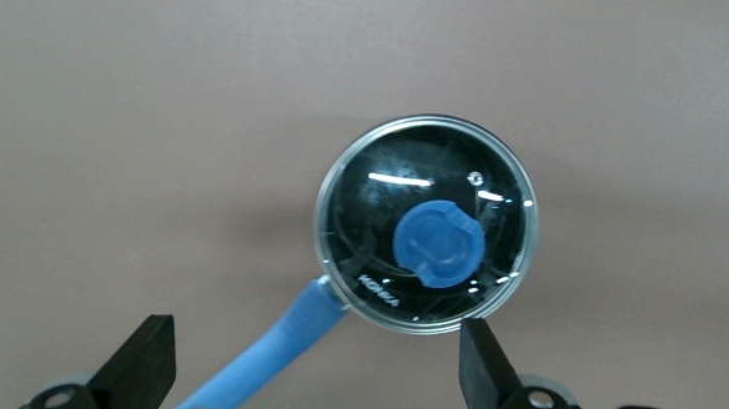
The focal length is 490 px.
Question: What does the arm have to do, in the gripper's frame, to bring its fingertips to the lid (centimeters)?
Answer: Right: 6.2 cm / up: 0.4 cm / forward: 16.0 cm.

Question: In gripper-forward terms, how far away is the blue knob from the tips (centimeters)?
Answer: About 16.5 cm.

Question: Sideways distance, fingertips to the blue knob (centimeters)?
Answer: Right: 7.1 cm.

